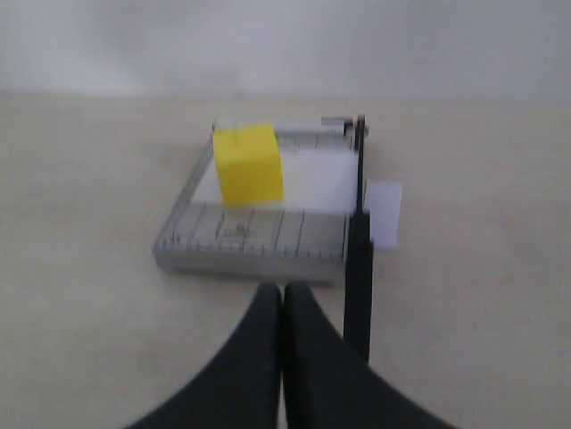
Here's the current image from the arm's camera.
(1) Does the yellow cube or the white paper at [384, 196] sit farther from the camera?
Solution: The white paper.
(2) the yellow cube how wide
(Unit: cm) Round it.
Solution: 6 centimetres.
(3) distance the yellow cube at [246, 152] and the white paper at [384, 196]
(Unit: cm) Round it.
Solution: 17 centimetres.
